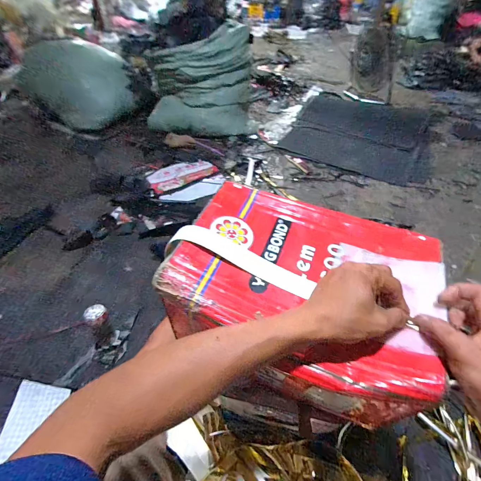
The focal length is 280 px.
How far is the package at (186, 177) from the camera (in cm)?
138.3
